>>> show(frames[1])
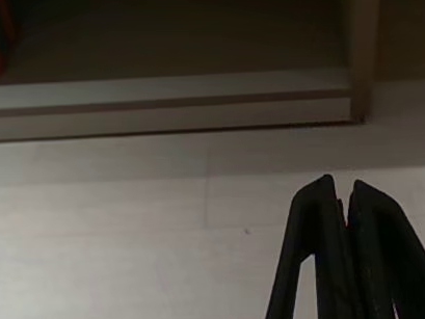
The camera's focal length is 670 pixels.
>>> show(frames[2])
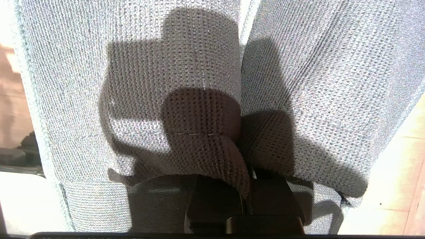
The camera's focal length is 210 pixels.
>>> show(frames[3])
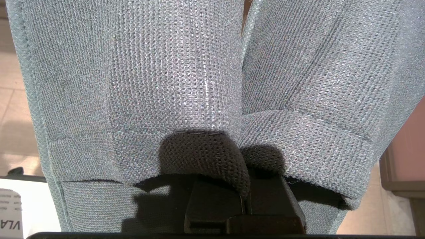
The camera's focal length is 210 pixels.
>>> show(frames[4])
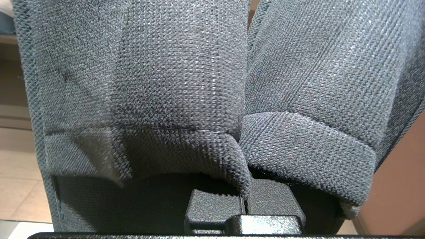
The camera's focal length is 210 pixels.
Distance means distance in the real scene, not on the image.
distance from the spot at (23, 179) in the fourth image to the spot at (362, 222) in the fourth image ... 124 centimeters
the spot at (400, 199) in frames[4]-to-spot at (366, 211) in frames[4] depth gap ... 12 centimeters
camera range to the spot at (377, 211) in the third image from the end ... 56 centimeters
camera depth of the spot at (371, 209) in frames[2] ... 56 centimeters
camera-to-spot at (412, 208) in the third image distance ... 64 centimeters
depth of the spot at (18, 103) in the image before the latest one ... 65 centimeters
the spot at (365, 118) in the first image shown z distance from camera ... 122 centimeters
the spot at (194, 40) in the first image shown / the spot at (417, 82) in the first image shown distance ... 44 centimeters
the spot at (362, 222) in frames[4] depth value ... 74 centimeters
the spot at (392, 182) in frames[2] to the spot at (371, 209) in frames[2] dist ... 9 centimeters
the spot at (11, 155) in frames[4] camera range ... 87 centimeters
